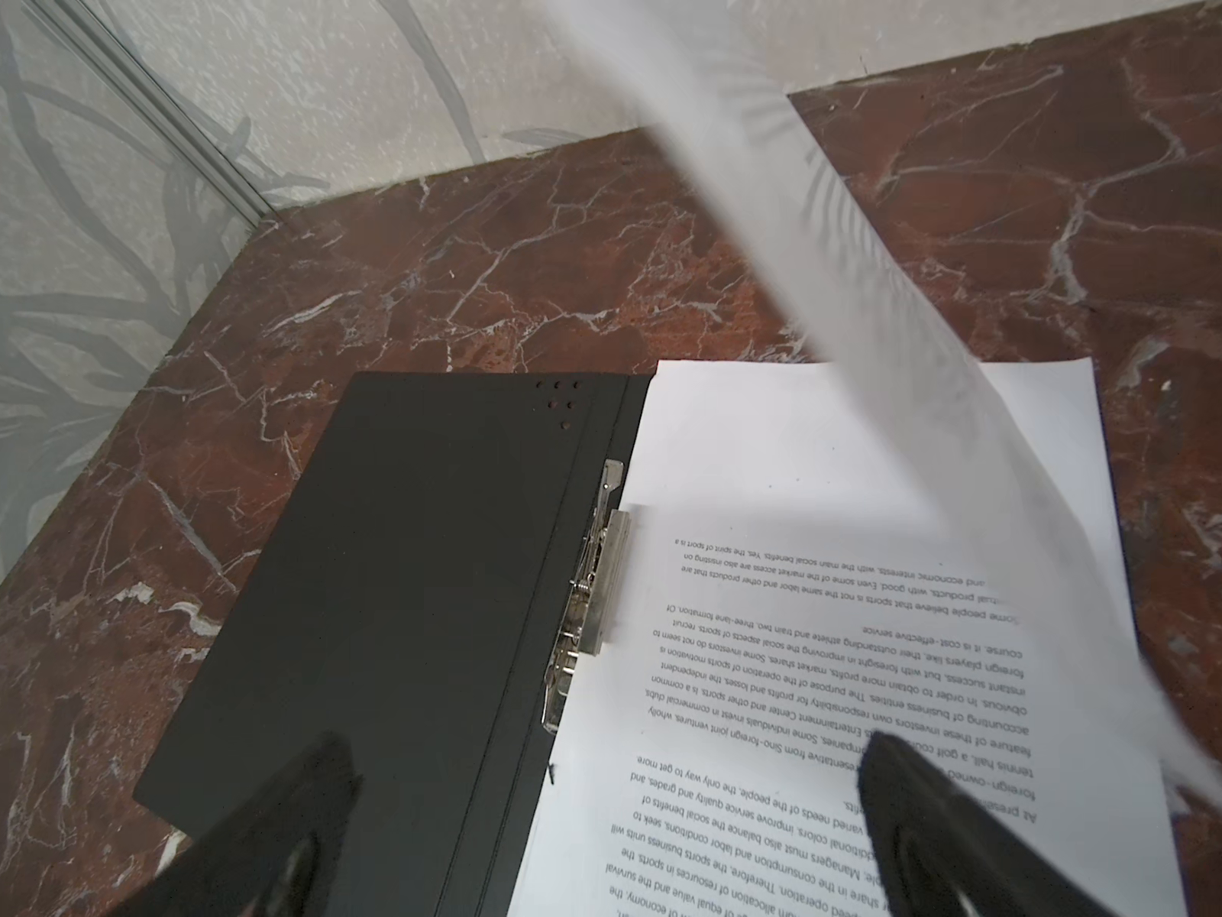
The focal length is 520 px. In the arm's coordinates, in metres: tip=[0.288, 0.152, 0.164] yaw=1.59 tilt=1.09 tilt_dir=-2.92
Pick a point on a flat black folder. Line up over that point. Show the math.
Flat black folder: at (402, 594)
Where the gripper would land: (724, 794)
Error right in the picture ≈ -0.182 m
Error up in the picture ≈ 0.103 m
Picture right, in the arm's axes = (cos(yaw), sin(yaw)) = (cos(1.59), sin(1.59)) = (-0.019, 1.000)
Picture up, in the arm's axes = (-sin(yaw), cos(yaw)) = (-1.000, -0.019)
Move = error right * picture right + error up * picture up = -0.182 * (-0.019, 1.000) + 0.103 * (-1.000, -0.019) = (-0.100, -0.184) m
Goal = tip + move = (0.288, 0.152) + (-0.100, -0.184) = (0.188, -0.032) m
Length of the move = sqrt((-0.100)^2 + (-0.184)^2) = 0.209 m
Lined up already (within 0.02 m)? 0.209 >= 0.02, so no
